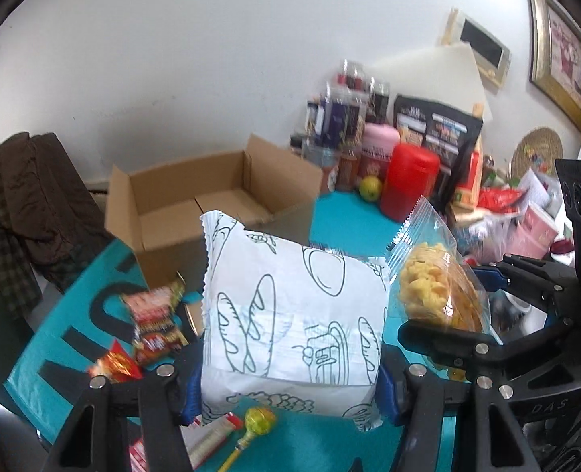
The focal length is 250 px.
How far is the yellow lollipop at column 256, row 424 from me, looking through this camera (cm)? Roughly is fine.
16 centimetres.

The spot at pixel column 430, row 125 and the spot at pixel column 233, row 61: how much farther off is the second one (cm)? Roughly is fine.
8 centimetres.

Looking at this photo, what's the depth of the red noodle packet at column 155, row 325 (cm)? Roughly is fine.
20 centimetres.

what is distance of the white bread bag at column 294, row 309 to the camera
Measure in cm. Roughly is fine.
7 centimetres.

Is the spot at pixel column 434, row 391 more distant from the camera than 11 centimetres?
No.

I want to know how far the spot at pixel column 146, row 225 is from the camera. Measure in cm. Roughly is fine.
38 centimetres.

